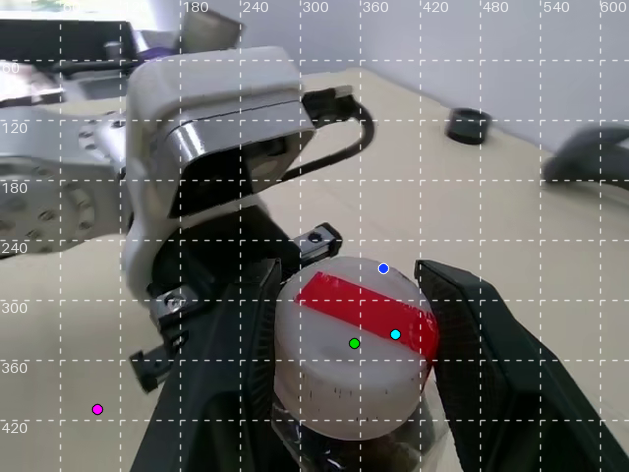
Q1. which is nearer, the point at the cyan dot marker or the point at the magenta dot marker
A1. The point at the cyan dot marker.

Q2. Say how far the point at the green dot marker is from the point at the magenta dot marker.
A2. 8.5 inches.

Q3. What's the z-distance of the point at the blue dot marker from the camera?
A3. 3.7 inches.

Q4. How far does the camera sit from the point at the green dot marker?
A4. 3.2 inches.

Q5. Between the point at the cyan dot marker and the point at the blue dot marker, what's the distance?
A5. 0.7 inches.

